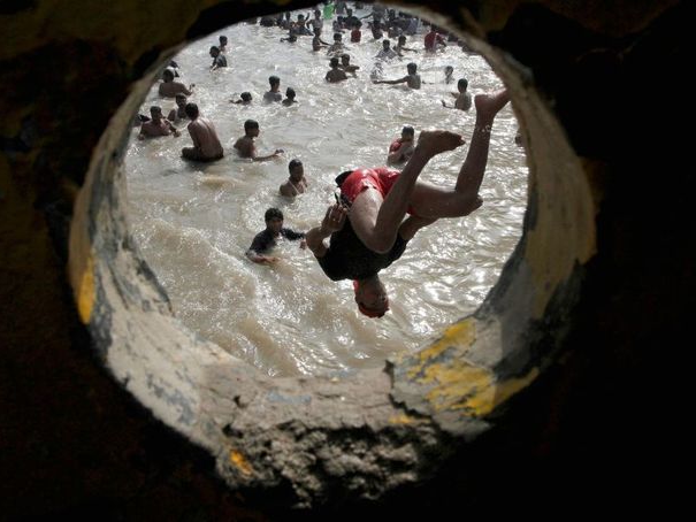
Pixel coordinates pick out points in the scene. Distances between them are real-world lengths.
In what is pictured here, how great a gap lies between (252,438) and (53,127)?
101 centimetres

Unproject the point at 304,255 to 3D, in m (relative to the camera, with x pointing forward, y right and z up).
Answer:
(6.77, -0.52, 0.06)

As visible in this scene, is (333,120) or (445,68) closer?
(333,120)

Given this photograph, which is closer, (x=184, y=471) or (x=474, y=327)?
(x=184, y=471)

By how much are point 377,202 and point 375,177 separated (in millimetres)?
289

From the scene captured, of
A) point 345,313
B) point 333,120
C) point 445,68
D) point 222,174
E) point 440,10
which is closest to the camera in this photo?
point 440,10

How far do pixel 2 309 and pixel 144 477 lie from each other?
630 millimetres

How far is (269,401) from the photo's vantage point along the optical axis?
1827 millimetres

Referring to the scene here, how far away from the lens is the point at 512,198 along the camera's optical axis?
8.21m

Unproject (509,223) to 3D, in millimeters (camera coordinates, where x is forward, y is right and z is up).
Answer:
(7595, 2139, 496)

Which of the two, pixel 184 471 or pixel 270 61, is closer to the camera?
pixel 184 471

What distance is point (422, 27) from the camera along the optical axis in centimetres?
2043

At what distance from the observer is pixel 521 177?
8863 millimetres

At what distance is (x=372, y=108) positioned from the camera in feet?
39.2

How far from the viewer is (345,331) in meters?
5.68

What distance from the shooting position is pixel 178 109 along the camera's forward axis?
10647 mm

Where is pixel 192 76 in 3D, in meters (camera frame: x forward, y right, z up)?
(14.18, -3.90, 4.64)

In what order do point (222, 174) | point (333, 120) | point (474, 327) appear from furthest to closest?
point (333, 120)
point (222, 174)
point (474, 327)

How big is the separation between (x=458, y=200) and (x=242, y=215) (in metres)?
4.87

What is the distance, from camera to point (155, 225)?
23.4ft

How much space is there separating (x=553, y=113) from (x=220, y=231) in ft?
20.8

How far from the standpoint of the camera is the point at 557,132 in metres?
1.32

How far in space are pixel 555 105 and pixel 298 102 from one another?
11367mm
